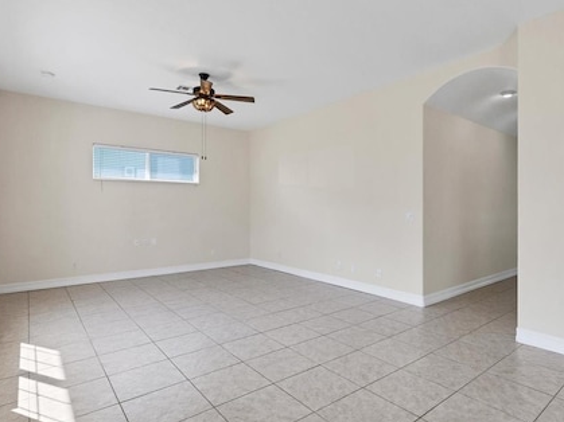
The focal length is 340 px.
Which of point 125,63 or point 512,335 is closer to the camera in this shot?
point 512,335

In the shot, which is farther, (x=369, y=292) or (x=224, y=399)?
(x=369, y=292)

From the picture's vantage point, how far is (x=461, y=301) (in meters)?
4.35

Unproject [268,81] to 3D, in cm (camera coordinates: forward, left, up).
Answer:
(459, 16, 175)

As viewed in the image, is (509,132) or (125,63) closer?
(125,63)

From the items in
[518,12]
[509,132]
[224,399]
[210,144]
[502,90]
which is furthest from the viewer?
[210,144]

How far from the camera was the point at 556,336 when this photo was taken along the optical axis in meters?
2.80

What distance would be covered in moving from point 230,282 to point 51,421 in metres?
3.65

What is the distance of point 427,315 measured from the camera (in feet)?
12.7

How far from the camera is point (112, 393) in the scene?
7.96ft

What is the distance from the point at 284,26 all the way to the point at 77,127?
13.7 feet

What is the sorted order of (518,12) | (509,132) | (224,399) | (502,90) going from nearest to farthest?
(224,399)
(518,12)
(502,90)
(509,132)

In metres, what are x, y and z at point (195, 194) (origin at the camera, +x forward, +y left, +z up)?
(6.91, 1.67, 0.33)

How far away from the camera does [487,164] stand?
517 centimetres

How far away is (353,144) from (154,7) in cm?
317

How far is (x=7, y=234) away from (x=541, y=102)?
682 centimetres

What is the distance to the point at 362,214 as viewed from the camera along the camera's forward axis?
4.99 metres

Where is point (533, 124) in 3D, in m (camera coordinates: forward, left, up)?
(2.94, -2.33, 0.80)

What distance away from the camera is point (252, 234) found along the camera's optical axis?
7.55 metres

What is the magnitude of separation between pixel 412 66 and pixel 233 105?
115 inches

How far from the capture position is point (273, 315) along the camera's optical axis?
13.1ft

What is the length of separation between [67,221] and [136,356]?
3.58 meters

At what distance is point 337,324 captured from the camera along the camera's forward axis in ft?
11.9
